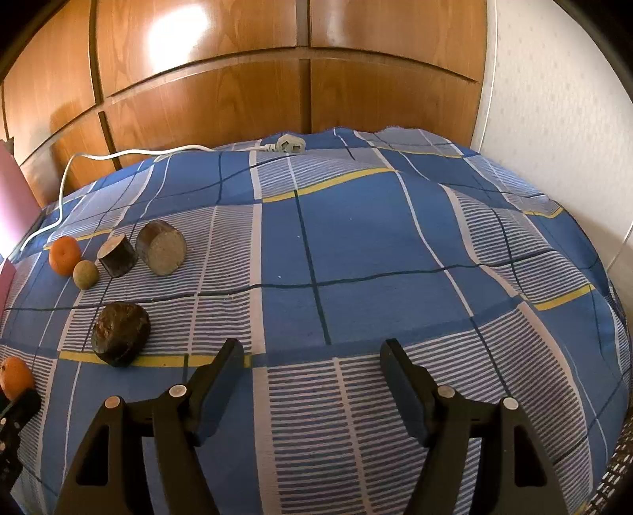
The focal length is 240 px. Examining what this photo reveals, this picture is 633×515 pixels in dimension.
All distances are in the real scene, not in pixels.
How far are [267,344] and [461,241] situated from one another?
0.17 metres

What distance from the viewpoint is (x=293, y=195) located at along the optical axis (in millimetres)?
220

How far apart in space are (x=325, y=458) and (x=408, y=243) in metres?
0.16

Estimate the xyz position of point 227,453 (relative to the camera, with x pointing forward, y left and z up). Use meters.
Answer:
(0.082, 0.037, -0.078)

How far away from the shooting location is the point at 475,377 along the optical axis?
10.3 centimetres

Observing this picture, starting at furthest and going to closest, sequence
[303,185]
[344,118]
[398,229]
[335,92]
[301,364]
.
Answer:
1. [344,118]
2. [335,92]
3. [303,185]
4. [398,229]
5. [301,364]

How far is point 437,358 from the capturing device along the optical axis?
0.11 meters

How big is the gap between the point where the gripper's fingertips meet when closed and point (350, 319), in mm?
25

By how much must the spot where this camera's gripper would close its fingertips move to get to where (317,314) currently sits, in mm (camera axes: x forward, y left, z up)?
(7, -2, 15)

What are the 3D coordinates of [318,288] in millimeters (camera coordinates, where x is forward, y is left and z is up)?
(149, -4, -7)

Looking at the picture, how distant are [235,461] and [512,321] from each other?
0.18m

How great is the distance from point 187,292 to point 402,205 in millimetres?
181

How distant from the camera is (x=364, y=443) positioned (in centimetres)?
8.6

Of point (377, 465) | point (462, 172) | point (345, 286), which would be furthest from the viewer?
point (462, 172)

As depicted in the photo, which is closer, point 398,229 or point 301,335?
point 301,335

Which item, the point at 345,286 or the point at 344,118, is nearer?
the point at 345,286

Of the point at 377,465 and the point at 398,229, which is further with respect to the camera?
the point at 398,229

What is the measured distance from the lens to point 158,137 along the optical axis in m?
0.33

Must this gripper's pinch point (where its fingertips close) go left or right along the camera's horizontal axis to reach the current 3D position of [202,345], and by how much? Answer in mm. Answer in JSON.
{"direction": "left", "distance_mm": 61}

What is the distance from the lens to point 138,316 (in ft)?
0.37

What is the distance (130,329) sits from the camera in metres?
0.10

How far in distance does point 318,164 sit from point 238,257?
4.83 inches

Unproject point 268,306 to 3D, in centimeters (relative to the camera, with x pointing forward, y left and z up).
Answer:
(13.9, 2.5, -1.7)

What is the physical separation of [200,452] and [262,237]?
150 millimetres

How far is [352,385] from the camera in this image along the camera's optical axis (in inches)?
4.21

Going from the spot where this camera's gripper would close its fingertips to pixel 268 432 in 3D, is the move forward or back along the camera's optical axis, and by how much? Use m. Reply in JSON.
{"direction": "back", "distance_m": 0.039}

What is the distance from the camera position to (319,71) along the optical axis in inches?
11.85
